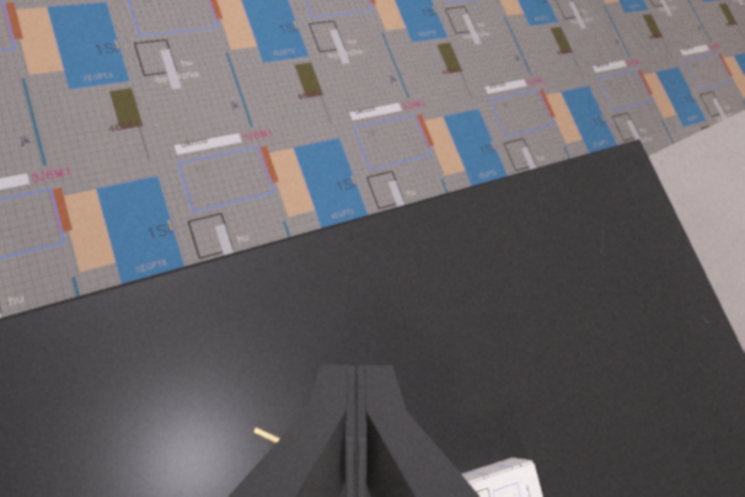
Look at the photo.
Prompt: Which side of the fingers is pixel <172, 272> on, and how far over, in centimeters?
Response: left by 8.3cm

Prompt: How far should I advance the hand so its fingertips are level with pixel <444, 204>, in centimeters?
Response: about 15.5cm

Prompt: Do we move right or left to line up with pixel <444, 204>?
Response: right

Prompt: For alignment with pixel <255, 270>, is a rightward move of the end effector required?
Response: no

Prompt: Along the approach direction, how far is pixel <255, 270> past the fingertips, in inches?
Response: about 4.0in

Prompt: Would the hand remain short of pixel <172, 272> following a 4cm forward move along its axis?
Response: yes

